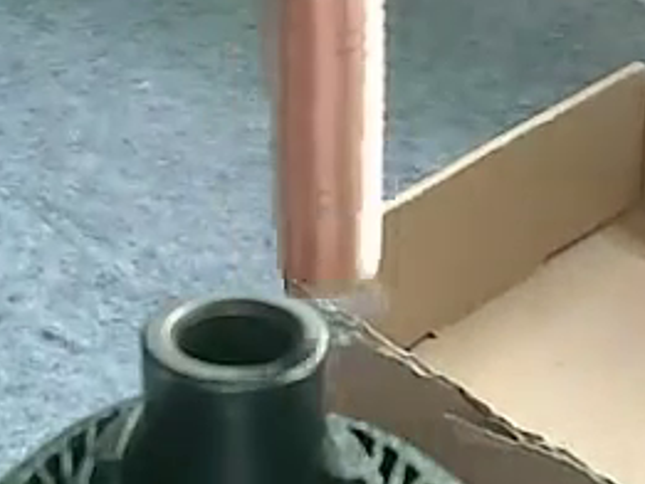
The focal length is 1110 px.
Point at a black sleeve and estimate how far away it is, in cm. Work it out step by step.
Location: (233, 413)
Endpoints: (124, 477), (317, 481)
Size in pixels = √((317 − 124)² + (481 − 477)²) = 193 px
Real size ≈ 1.9 cm
Depth = focal length × real size / size in pixels = 1110 × 1.9 / 193 = 10.9 cm
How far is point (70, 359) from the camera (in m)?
0.32
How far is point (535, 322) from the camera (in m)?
0.33
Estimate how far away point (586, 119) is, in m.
0.34
